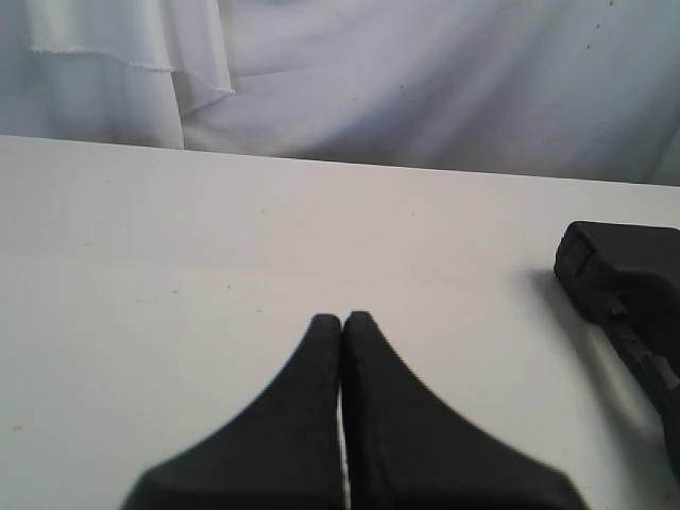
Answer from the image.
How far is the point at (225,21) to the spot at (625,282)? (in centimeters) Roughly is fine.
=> 68
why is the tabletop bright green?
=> it isn't green, it's a pale whitish colour.
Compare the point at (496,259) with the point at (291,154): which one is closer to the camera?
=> point at (496,259)
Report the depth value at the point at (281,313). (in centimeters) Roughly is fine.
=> 42
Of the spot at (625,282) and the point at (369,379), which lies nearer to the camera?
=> point at (369,379)
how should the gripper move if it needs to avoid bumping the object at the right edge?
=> keep clear of the right side, or lift up well above the object before moving over that way.
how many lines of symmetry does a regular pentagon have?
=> a regular pentagon has five lines of symmetry.
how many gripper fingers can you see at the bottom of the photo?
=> there are two gripper fingers.
